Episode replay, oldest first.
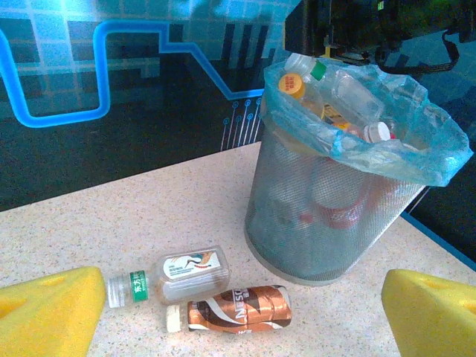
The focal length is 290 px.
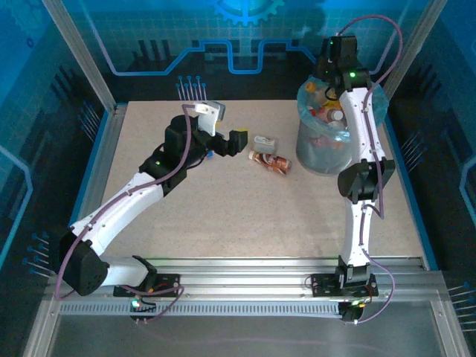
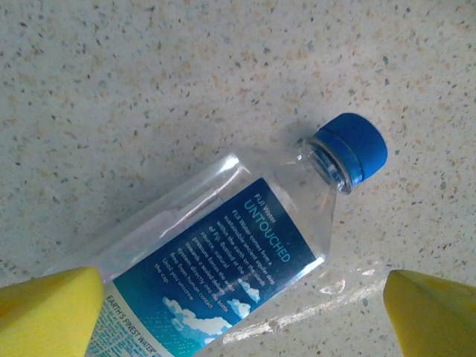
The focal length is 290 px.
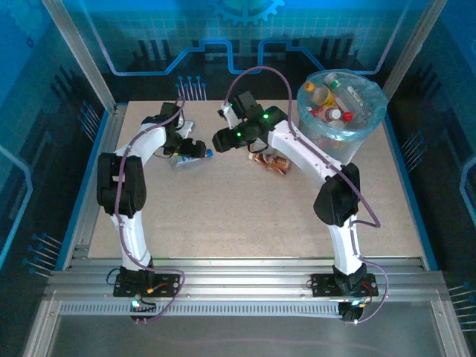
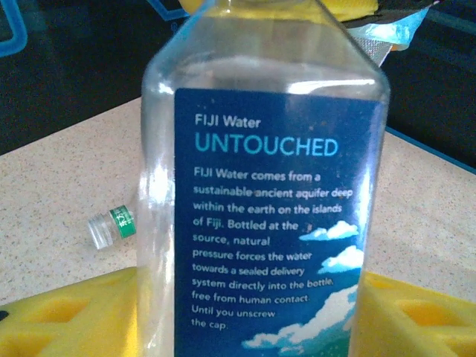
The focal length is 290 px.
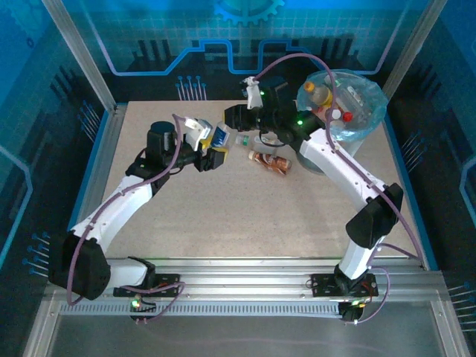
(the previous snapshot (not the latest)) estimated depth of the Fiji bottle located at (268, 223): 5.4 cm
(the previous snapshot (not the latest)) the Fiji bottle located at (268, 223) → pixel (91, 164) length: 47.6 cm
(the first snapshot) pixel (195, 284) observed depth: 39.2 cm
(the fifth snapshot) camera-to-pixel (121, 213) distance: 35.2 cm
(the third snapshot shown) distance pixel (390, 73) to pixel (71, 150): 17.3 cm
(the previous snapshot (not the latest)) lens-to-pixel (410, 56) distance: 61.3 cm
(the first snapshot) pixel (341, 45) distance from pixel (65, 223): 48.6 cm
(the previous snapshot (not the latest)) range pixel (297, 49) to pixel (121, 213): 34.1 cm
